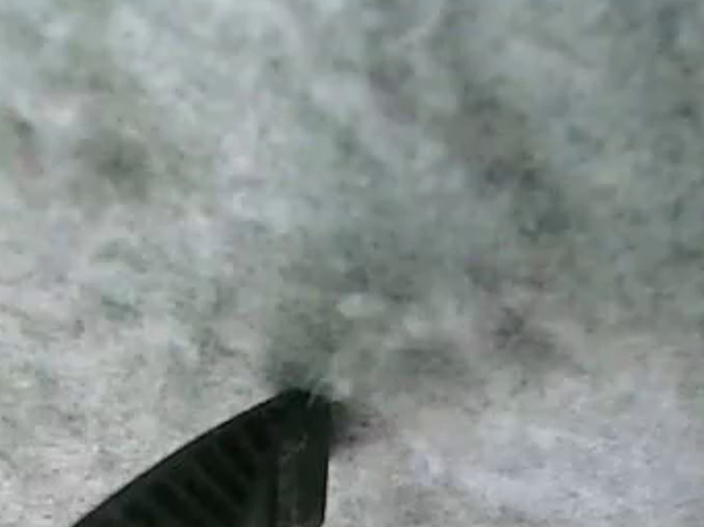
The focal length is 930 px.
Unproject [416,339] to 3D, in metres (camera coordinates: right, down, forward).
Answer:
(0.007, 0.008, 0.099)

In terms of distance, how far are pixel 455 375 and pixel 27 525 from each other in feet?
0.251

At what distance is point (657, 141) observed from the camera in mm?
77

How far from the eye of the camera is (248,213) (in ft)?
0.293

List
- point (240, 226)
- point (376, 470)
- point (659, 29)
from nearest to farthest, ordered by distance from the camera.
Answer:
point (659, 29)
point (240, 226)
point (376, 470)

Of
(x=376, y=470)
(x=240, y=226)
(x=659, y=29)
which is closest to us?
(x=659, y=29)

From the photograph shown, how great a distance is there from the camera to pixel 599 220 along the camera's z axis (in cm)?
8.4

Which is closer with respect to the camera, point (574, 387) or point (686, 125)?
point (686, 125)

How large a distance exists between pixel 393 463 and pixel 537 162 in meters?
0.051

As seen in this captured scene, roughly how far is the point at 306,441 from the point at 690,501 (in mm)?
48

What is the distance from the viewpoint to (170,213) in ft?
0.297

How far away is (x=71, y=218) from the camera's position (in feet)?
0.305

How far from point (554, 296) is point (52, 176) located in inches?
1.96

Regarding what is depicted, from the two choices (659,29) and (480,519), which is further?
(480,519)

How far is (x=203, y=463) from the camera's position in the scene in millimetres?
101

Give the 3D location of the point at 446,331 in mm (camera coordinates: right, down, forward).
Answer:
(10, 7, 98)

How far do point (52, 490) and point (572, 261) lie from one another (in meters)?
0.084

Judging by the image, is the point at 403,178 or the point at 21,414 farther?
the point at 21,414

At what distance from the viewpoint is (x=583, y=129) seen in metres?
0.077

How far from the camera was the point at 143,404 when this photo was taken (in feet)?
0.376

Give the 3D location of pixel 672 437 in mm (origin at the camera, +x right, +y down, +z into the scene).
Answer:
(36, 20, 105)

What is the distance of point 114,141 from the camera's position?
0.085 metres
